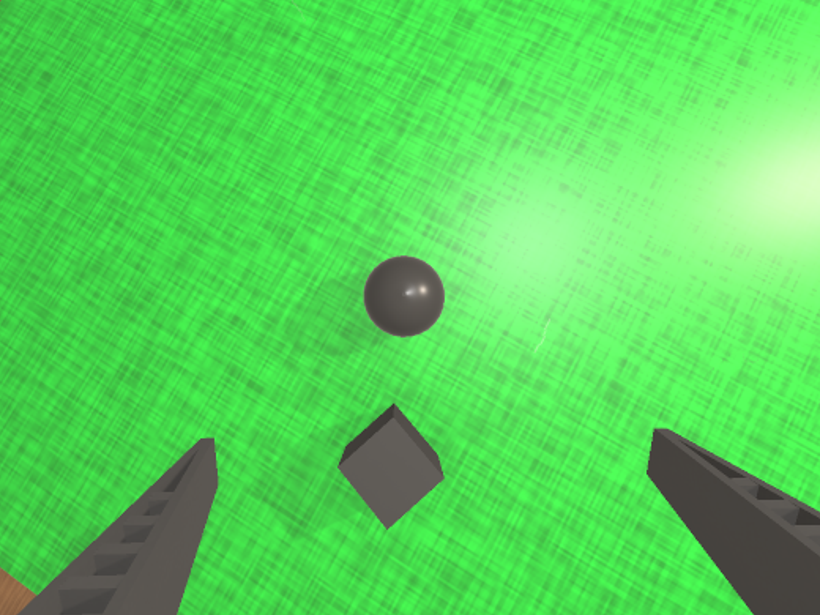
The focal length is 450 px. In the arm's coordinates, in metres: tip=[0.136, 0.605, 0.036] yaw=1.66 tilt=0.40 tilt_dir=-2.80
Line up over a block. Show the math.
Block: at (391, 465)
Where the gripper would land: (415, 376)
Error right in the picture ≈ -0.013 m
Error up in the picture ≈ -0.034 m
Picture right, in the arm's axes = (cos(yaw), sin(yaw)) = (cos(1.66), sin(1.66)) = (-0.089, 0.996)
Picture up, in the arm's axes = (-sin(yaw), cos(yaw)) = (-0.996, -0.089)
Move = error right × picture right + error up × picture up = -0.013 × (-0.089, 0.996) + (-0.034) × (-0.996, -0.089) = (0.035, -0.010) m
Goal = tip + move = (0.136, 0.605) + (0.035, -0.010) = (0.171, 0.595) m
Distance to move = √(0.035² + (-0.010)²) = 0.036 m
Lined up before the move (within 0.02 m)? 0.036 ≥ 0.02, so no
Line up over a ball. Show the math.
Ball: at (404, 295)
Where the gripper would land: (415, 376)
Error right in the picture ≈ -0.005 m
Error up in the picture ≈ 0.041 m
Picture right, in the arm's axes = (cos(yaw), sin(yaw)) = (cos(1.66), sin(1.66)) = (-0.089, 0.996)
Picture up, in the arm's axes = (-sin(yaw), cos(yaw)) = (-0.996, -0.089)
Move = error right × picture right + error up × picture up = -0.005 × (-0.089, 0.996) + 0.041 × (-0.996, -0.089) = (-0.040, -0.009) m
Goal = tip + move = (0.136, 0.605) + (-0.040, -0.009) = (0.096, 0.596) m
Distance to move = √((-0.040)² + (-0.009)²) = 0.041 m
Lined up before the move (within 0.02 m)? 0.041 ≥ 0.02, so no
